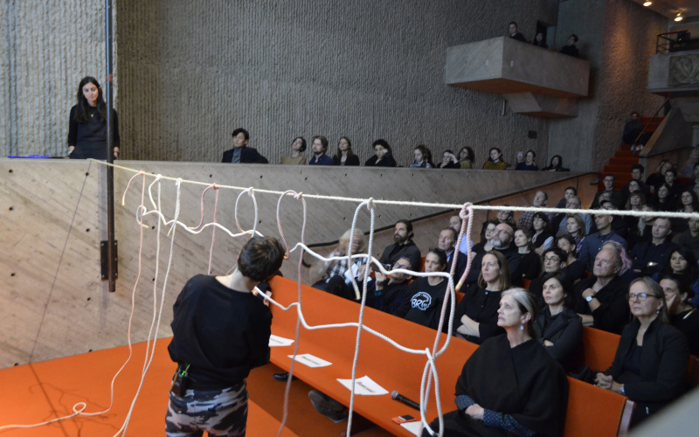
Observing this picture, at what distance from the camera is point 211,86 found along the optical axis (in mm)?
7250

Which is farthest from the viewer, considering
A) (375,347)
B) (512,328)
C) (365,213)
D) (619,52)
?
(619,52)

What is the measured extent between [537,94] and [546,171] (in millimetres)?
2149

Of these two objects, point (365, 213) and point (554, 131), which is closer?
point (365, 213)

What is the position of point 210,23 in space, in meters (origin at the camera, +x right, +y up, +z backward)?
(-1.82, 2.54, -7.13)

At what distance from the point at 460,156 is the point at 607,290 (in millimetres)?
5608

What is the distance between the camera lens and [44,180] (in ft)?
14.3

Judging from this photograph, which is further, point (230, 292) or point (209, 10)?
point (209, 10)

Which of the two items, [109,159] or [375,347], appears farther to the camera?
[109,159]

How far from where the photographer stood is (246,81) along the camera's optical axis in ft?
24.8

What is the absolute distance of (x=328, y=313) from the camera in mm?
3963

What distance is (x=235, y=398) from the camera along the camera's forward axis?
2209mm

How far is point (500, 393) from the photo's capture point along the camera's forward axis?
252 centimetres

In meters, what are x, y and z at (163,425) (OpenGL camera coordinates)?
(-1.16, -1.30, -3.43)

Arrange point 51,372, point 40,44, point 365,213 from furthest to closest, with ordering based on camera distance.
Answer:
point 365,213
point 40,44
point 51,372

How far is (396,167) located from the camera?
7.00 m

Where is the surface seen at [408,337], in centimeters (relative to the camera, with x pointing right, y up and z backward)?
(36, -72, -332)

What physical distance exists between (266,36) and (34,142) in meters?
3.57

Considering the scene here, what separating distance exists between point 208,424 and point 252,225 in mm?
3577

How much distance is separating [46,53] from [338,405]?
13.6ft

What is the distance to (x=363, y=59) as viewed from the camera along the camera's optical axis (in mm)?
8812

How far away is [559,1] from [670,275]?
34.5 feet

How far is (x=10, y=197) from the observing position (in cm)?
423
